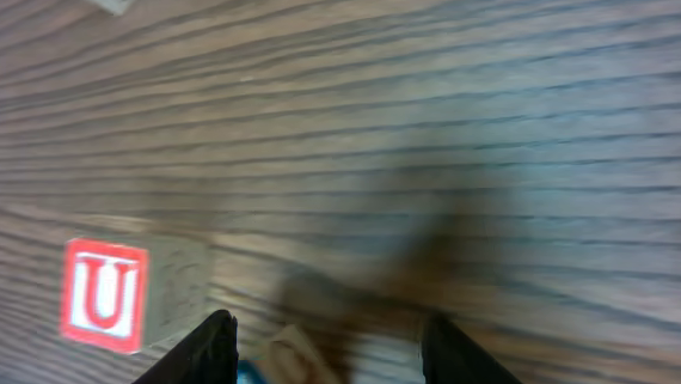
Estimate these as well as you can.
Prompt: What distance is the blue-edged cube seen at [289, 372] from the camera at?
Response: The depth is 10.6 centimeters.

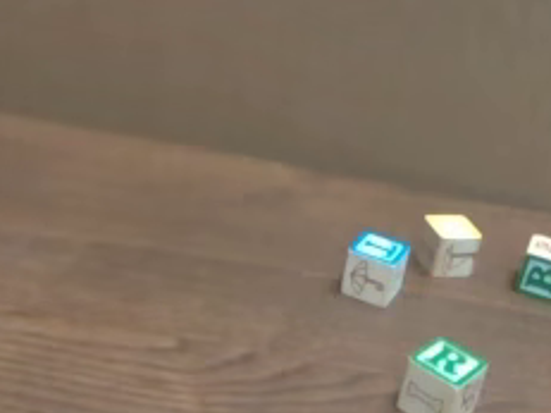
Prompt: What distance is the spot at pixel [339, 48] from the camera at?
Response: The depth is 59.2 centimeters.

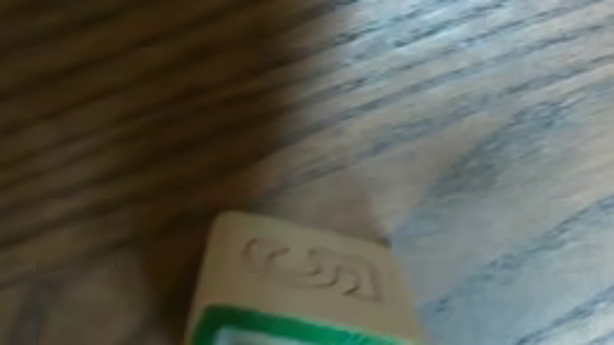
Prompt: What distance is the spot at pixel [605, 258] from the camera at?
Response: The depth is 12.6 centimeters.

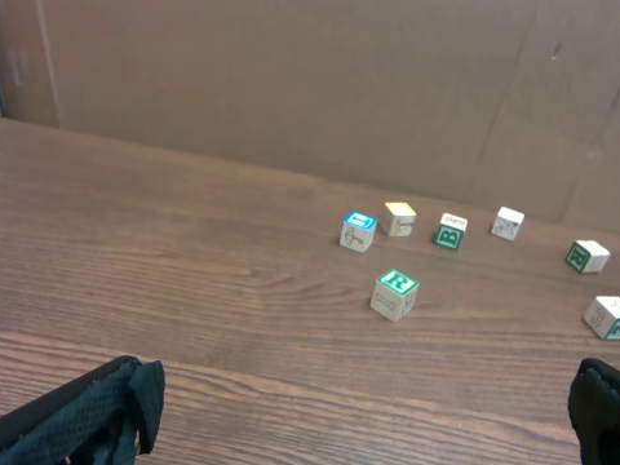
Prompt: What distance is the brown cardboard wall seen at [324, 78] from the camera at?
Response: The depth is 56.2 centimeters.

